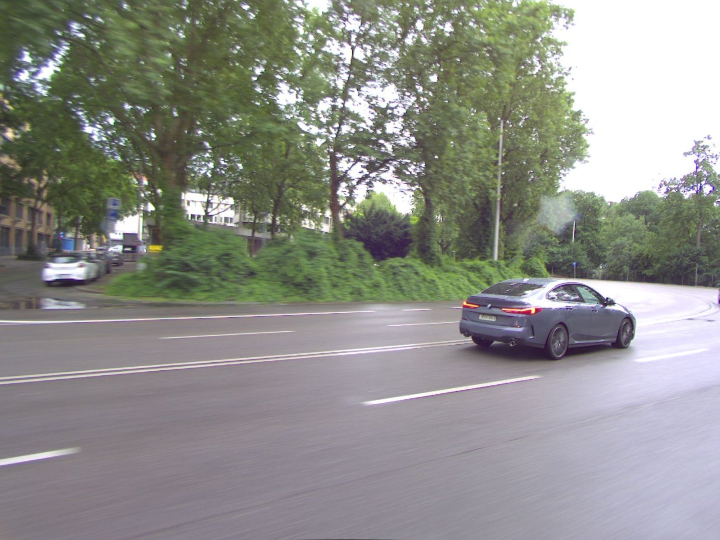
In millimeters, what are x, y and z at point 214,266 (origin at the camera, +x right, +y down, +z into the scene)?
(-6285, -159, 19016)

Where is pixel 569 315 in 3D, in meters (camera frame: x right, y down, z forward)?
(3.95, 0.83, 8.45)

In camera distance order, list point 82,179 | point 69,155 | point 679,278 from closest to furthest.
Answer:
point 69,155, point 82,179, point 679,278

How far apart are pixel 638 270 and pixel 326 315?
3233 inches

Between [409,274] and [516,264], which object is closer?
[409,274]

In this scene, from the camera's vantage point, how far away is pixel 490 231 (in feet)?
121

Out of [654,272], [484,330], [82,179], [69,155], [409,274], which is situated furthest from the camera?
[654,272]

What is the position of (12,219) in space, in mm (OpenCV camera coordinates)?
(-41820, -5874, 52423)

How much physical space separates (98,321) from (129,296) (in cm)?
693

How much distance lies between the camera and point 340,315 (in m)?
13.7

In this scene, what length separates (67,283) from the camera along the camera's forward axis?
2037 centimetres

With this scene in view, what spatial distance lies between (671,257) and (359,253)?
221 feet

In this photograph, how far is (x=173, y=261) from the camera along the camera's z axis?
18473 millimetres

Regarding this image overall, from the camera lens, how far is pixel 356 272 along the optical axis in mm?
22767

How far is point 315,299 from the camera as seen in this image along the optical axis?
19.5m

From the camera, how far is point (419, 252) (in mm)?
30584

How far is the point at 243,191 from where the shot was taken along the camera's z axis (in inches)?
2017

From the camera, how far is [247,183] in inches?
2156

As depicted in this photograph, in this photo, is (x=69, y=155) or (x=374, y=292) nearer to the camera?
(x=374, y=292)

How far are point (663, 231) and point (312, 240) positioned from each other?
253ft

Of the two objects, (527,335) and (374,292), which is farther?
(374,292)

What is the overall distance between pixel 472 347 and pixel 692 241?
80687 mm

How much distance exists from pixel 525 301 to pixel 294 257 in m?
13.9
